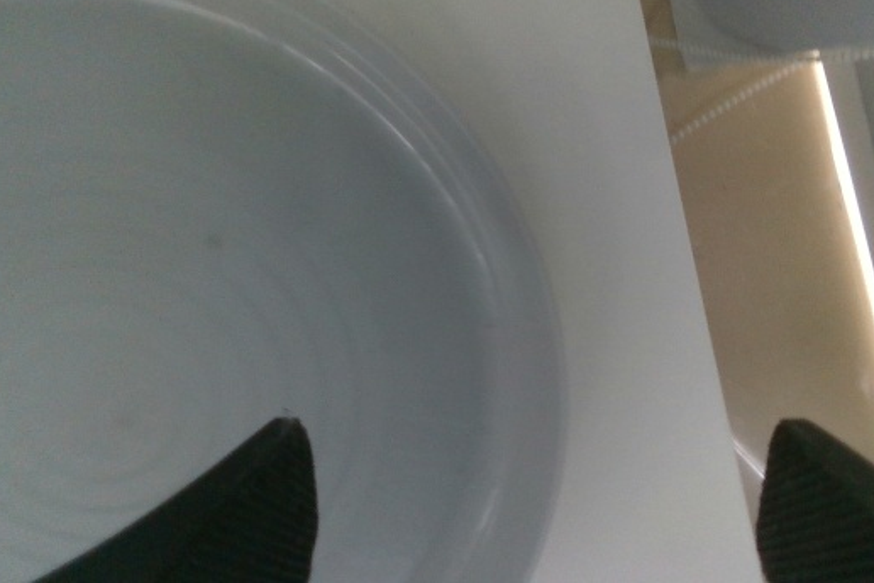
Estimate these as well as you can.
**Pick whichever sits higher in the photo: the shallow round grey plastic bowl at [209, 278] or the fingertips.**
the shallow round grey plastic bowl at [209, 278]

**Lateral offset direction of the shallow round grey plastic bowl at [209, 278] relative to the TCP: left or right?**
left

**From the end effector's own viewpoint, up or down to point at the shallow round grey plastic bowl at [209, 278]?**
up

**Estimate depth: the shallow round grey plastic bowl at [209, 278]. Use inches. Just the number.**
6.5

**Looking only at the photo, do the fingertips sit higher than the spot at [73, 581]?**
yes

